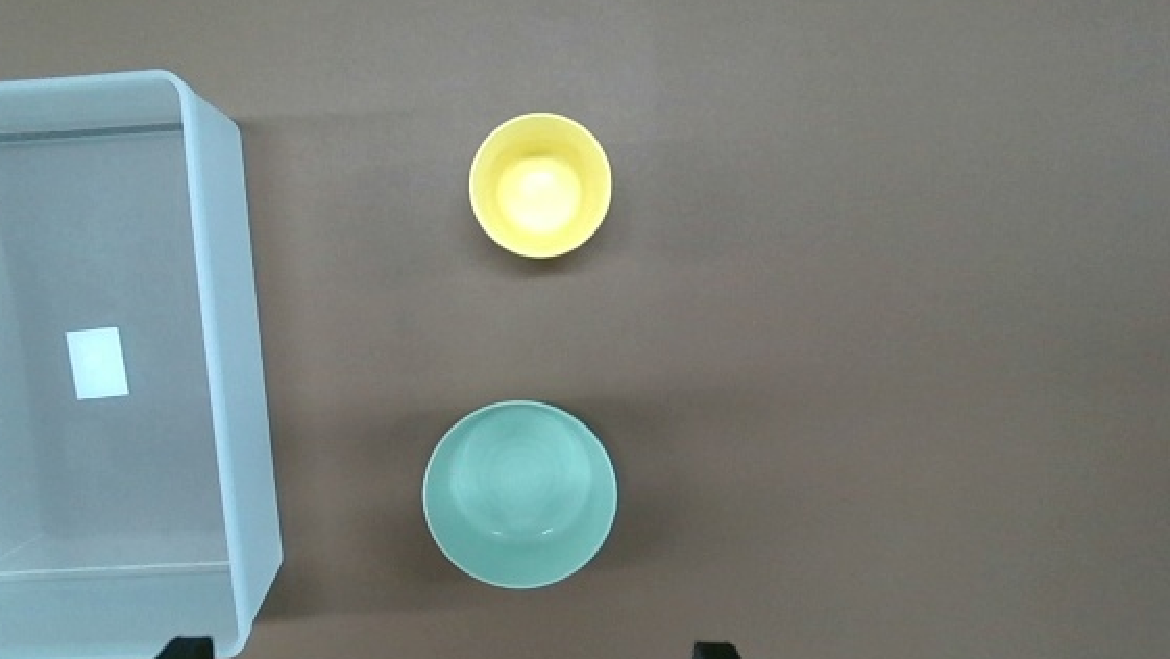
Which item is bigger in physical size, the mint-green bowl at column 518, row 480 or the yellow cup?
mint-green bowl
The yellow cup remains still. In the picture, must the mint-green bowl at column 518, row 480 travel down or up to get to it?
up
